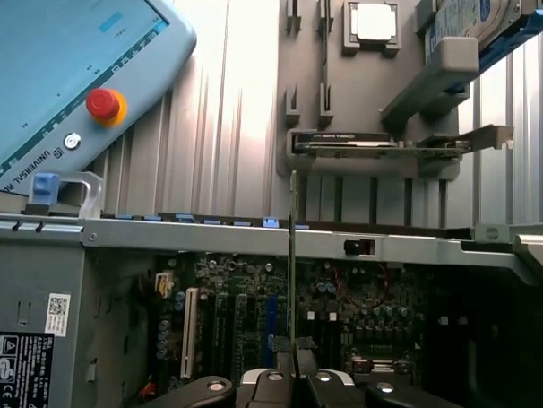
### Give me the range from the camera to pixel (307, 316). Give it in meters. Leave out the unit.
0.344

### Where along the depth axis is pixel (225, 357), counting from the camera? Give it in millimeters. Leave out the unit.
355

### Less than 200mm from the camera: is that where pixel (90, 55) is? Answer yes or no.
no

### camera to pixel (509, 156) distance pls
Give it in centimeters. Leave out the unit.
40.8

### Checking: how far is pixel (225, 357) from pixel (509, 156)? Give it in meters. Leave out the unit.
0.393

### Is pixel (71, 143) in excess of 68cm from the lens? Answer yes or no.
no

